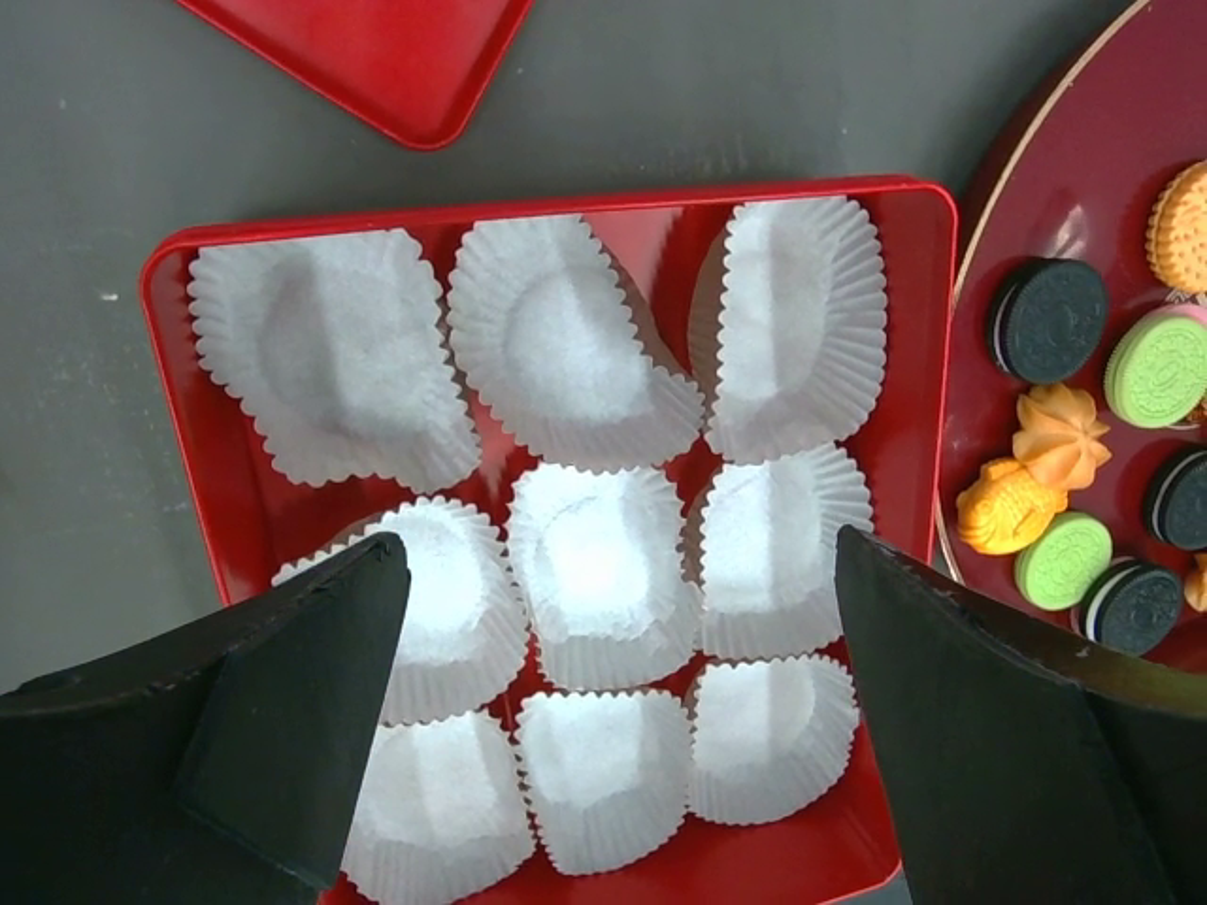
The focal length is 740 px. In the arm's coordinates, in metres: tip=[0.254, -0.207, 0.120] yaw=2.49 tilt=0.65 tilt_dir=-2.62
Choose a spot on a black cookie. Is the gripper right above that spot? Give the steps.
Black cookie: pixel (1049, 306)
Spot straight below the gripper: (549, 451)
Offset right in the picture ≈ 0.186 m
Offset up in the picture ≈ 0.036 m
Picture right, in the arm's axes = (cos(yaw), sin(yaw)) = (cos(2.49), sin(2.49)) = (-0.795, 0.606)
Picture up, in the arm's axes = (-sin(yaw), cos(yaw)) = (-0.606, -0.795)
Move = offset right × picture right + offset up × picture up = 0.186 × (-0.795, 0.606) + 0.036 × (-0.606, -0.795) = (-0.170, 0.084) m
New position = tip + move = (0.254, -0.207) + (-0.170, 0.084) = (0.084, -0.123) m
Distance to move = √((-0.170)² + 0.084²) = 0.190 m
Lined up (within 0.02 m)? 0.190 ≥ 0.02, so no
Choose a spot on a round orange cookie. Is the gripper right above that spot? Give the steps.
Round orange cookie: pixel (1172, 244)
Spot straight below the gripper: (549, 451)
Offset right in the picture ≈ 0.238 m
Offset up in the picture ≈ 0.058 m
Picture right, in the arm's axes = (cos(yaw), sin(yaw)) = (cos(2.49), sin(2.49)) = (-0.795, 0.606)
Picture up, in the arm's axes = (-sin(yaw), cos(yaw)) = (-0.606, -0.795)
Move = offset right × picture right + offset up × picture up = 0.238 × (-0.795, 0.606) + 0.058 × (-0.606, -0.795) = (-0.224, 0.098) m
New position = tip + move = (0.254, -0.207) + (-0.224, 0.098) = (0.030, -0.109) m
Distance to move = √((-0.224)² + 0.098²) = 0.244 m
Lined up (within 0.02 m)? 0.244 ≥ 0.02, so no
